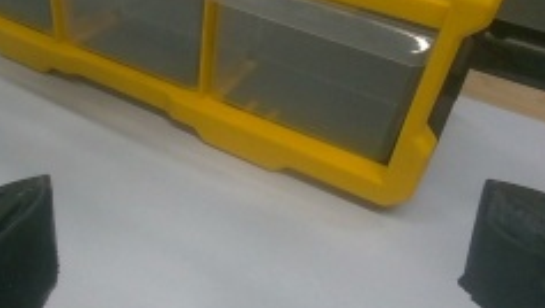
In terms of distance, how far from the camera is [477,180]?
0.327m

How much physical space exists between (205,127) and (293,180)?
0.063m

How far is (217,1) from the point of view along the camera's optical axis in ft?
0.876

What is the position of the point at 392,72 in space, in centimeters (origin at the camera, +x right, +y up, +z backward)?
(5.7, 3.9, -25.3)

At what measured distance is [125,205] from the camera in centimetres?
26.6

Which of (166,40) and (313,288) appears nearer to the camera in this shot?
(313,288)

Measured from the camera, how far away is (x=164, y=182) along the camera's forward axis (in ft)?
0.933

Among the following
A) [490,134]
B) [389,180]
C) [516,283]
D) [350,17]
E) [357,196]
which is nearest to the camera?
[516,283]

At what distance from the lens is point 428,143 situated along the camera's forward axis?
0.257m

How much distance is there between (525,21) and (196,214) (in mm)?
1652

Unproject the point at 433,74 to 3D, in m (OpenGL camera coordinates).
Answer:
(0.071, 0.035, -0.237)

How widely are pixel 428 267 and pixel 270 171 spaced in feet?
0.336

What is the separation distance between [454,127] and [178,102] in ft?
0.640

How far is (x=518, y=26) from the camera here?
172.3 cm

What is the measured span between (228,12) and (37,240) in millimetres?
219

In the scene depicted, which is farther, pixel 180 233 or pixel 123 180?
pixel 123 180

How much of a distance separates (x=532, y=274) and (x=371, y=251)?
0.627 ft

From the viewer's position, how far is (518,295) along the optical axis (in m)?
0.081

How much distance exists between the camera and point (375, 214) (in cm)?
28.9

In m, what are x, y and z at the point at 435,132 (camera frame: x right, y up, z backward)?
(0.082, 0.011, -0.269)

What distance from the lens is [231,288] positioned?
235 millimetres

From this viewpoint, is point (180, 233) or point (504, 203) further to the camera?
point (180, 233)

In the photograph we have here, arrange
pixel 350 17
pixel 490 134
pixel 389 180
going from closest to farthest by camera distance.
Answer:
pixel 350 17 → pixel 389 180 → pixel 490 134
